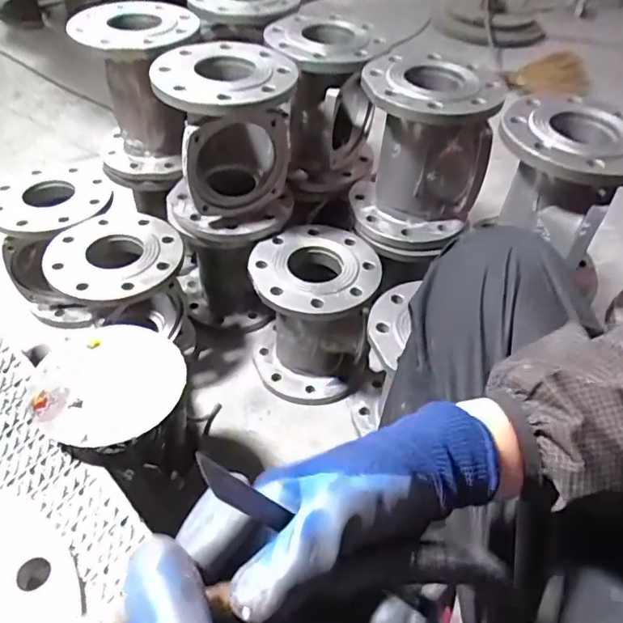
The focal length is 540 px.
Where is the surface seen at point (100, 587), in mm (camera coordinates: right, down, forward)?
(-196, 257, 500)

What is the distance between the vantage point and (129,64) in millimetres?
817

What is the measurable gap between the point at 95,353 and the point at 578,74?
1784mm

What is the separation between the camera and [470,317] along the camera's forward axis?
1.593 feet

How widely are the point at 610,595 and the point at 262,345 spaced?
70.3 centimetres

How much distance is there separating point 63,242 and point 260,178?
32.5 cm

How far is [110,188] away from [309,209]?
34.5 cm

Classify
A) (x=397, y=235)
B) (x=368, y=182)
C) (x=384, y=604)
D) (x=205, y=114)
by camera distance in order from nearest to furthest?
(x=384, y=604) < (x=205, y=114) < (x=397, y=235) < (x=368, y=182)

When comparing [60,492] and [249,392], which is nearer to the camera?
[60,492]

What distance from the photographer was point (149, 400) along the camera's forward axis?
0.601 metres

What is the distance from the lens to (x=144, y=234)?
83.3cm

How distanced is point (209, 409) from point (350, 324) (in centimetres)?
27.0

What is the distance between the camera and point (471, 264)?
0.469 meters

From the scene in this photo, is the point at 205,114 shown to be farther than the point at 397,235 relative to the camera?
No

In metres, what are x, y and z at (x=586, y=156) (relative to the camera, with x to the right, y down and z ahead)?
(0.314, -0.177, 0.614)

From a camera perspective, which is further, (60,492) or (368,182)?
(368,182)

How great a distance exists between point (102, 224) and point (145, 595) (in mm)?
733

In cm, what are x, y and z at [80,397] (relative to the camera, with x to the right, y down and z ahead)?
(-25.5, 9.5, 59.4)

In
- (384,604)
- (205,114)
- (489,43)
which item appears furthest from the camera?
(489,43)

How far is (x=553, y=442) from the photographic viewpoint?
0.984 feet

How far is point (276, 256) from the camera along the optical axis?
0.829 metres

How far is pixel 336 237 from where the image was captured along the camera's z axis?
0.853 meters

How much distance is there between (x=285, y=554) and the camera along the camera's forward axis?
0.746ft
